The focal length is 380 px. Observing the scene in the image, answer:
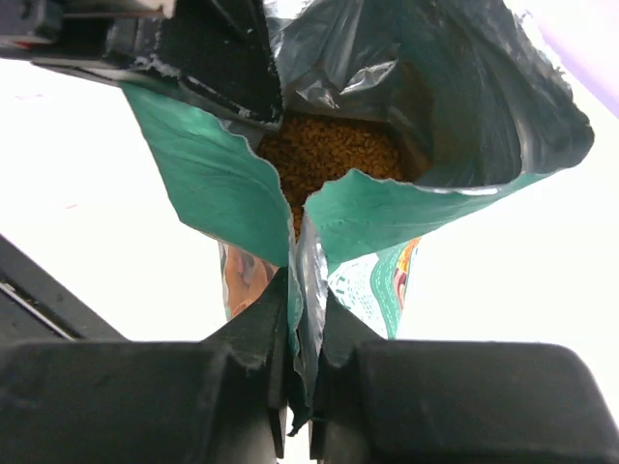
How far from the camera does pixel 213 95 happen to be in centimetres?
11.3

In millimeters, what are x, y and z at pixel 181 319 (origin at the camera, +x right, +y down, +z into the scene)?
(-138, 97, 415)

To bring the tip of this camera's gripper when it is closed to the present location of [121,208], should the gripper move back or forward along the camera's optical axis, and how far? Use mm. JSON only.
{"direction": "forward", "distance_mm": 271}

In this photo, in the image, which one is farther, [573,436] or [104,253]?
[104,253]

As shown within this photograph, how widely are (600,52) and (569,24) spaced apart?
0.062 m

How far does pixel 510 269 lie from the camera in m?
0.516

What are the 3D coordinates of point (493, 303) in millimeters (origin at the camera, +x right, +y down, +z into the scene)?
(247, 96, 502)

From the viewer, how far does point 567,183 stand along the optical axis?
22.08 inches

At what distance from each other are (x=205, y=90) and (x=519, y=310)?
1.739 ft

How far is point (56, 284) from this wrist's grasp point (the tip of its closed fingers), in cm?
36.1

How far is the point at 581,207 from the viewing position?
0.559 meters

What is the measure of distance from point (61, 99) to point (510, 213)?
23.00 inches

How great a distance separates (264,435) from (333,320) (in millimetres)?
34

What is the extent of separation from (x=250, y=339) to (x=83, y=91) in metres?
0.464

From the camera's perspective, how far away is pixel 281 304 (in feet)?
0.346

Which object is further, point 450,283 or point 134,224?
point 450,283

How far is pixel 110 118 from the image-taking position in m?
0.433

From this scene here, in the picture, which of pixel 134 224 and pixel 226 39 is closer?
pixel 226 39

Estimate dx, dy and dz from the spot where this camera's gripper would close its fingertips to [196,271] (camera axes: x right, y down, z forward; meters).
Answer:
(-0.121, 0.027, 0.278)

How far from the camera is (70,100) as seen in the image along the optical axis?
16.75 inches

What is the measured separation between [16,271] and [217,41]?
0.403 meters

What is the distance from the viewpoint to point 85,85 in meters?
0.432

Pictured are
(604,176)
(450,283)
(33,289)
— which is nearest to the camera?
(33,289)

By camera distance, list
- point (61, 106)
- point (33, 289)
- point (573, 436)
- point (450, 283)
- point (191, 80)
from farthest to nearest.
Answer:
point (450, 283)
point (61, 106)
point (33, 289)
point (191, 80)
point (573, 436)

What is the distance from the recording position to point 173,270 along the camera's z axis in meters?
0.422

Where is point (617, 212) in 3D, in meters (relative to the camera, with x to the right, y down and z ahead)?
(0.472, -0.028, 0.573)

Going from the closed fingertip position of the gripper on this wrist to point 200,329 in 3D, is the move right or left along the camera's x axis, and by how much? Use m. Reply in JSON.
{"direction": "left", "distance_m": 0.115}
